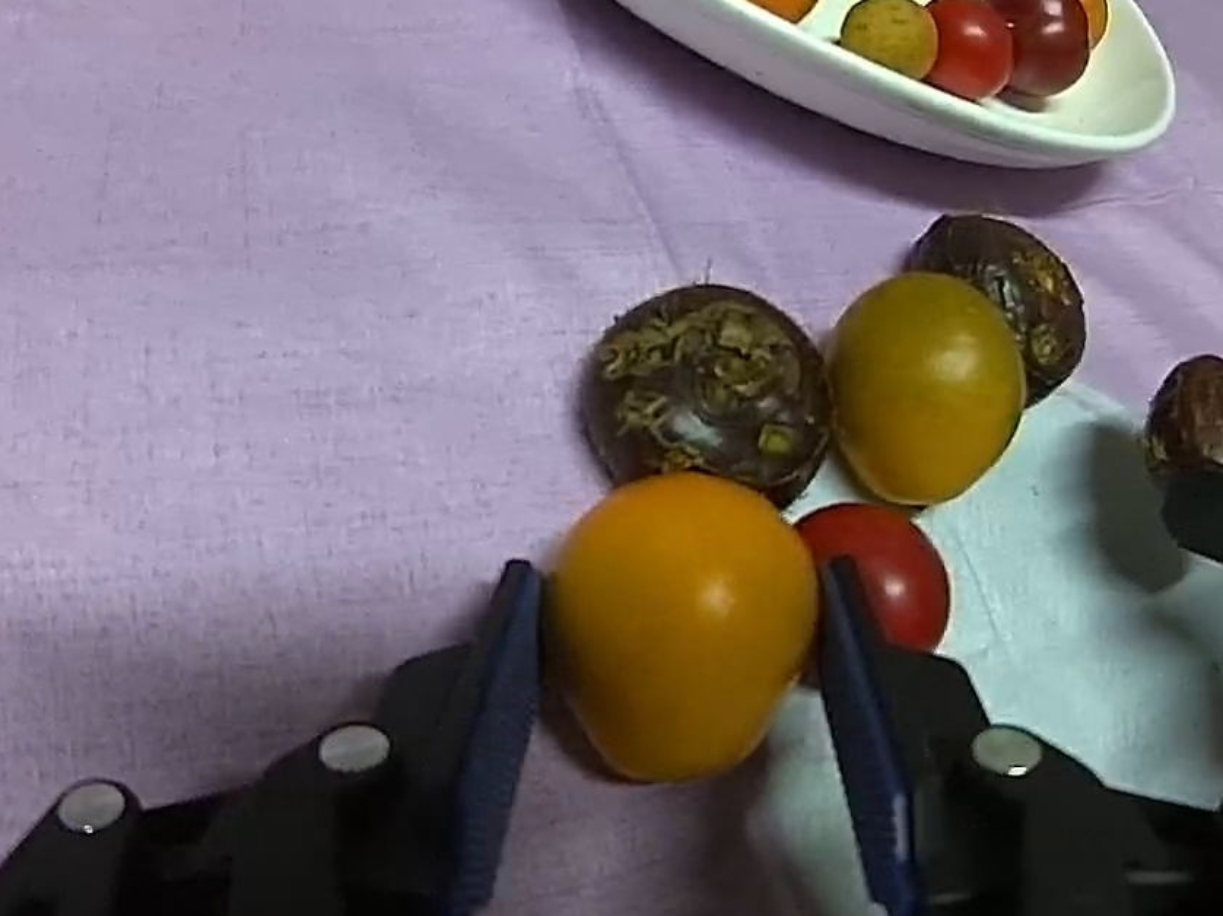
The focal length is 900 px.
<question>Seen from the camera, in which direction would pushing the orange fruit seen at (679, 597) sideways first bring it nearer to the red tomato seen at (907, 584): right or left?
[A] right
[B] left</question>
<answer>A</answer>
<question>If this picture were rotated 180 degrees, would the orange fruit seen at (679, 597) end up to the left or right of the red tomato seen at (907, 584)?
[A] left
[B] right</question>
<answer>B</answer>
